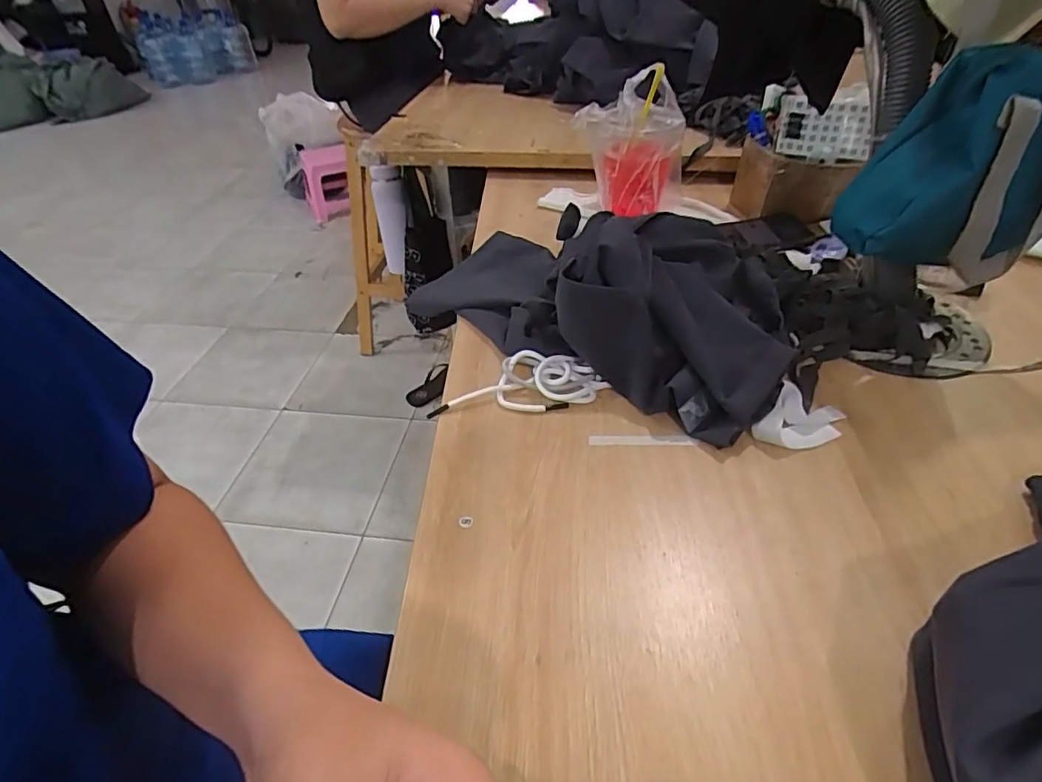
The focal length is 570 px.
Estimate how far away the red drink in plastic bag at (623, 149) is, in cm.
81.8
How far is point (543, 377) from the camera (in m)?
0.55
